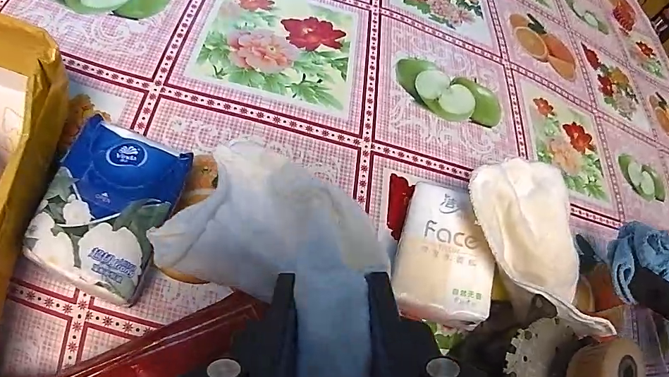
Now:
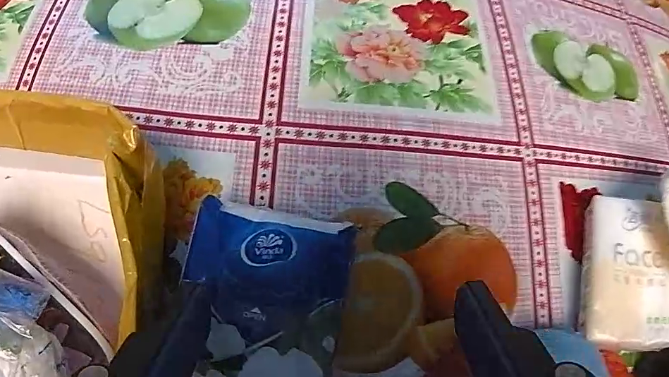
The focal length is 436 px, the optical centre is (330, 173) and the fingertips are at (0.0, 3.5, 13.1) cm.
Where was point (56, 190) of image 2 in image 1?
out of view
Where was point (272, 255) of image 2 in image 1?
[127, 160]
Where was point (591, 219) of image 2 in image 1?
[411, 202]
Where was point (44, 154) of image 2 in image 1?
out of view
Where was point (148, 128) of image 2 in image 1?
[69, 68]
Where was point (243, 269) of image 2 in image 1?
[104, 165]
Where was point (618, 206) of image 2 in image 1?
[437, 192]
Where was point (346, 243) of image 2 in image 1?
[184, 166]
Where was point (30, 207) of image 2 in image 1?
out of view
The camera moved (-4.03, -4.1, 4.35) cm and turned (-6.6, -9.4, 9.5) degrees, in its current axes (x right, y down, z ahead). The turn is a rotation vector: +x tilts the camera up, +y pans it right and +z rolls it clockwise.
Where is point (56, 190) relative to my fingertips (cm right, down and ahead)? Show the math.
Match in image 1: out of view, so can't triangulate
Depth by eye ≈ 15.2 cm
Right of the camera ≈ -11.1 cm
Down from the camera ≈ 0.7 cm
Offset = (right, down, depth) − fingertips = (-11.1, 0.7, 15.2) − (0.0, 3.5, 13.1) = (-11.1, -2.8, 2.1) cm
Would the fingertips close on that exact spot? no
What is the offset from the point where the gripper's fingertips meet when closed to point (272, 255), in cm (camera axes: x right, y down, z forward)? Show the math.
Match in image 1: (127, 160)
Lens distortion: large, but it mostly cancels out here
With the camera's turn undone = (127, 160) rotated by (6.6, 9.4, -9.5) degrees = (204, 138)
Disparity in y = 138 − 255 = -117 px
Pixels from centre = 138 − 173 = -35 px
Depth = (focal length × move down − pixels from centre × move ahead) ÷ disparity = (436 × (-4.1) − (-35) × 4.35) ÷ (-117) = (-1787.6 − (-152.25)) ÷ (-117) = -1635.35 ÷ (-117) = 14.0 cm
Right of the camera = (x − centre x) × depth ÷ focal length = (272 − 330) × 14.0 ÷ 436 = -1.9 cm
Down from the camera = (y − centre y) × depth ÷ focal length = (255 − 173) × 14.0 ÷ 436 = 2.6 cm
Offset = (right, down, depth) − fingertips = (-1.9, 2.6, 14.0) − (0.0, 3.5, 13.1) = (-1.9, -0.9, 0.9) cm
Would the fingertips close on that exact spot? maybe
